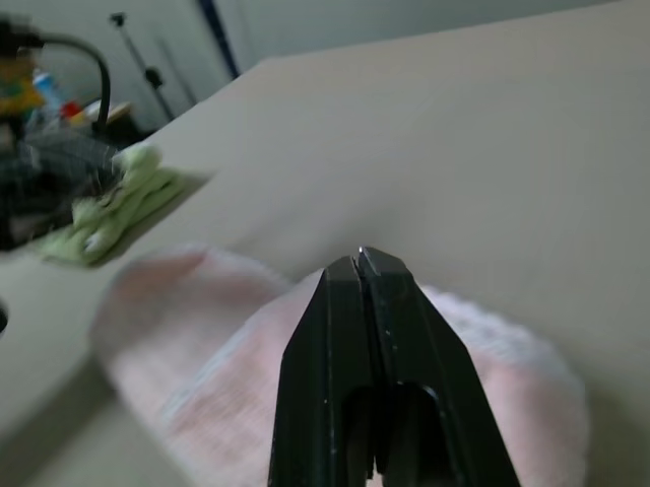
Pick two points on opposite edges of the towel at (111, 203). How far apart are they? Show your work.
Physical size ≈ 14.5 cm
Opposite edges: (48, 256), (157, 166)
Size in pixels = √((157 - 48)² + (256 - 166)²) = 141 px
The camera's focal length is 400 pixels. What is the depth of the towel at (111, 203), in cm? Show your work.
Distance = focal length · physical size / size in pixels = 400 · 14.5 / 141 = 41.1 cm
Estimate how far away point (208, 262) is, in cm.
30.5
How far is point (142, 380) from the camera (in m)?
0.251
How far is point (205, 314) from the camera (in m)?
0.276
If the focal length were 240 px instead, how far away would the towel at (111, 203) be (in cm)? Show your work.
Distance = focal length · physical size / size in pixels = 240 · 14.5 / 141 = 24.7 cm
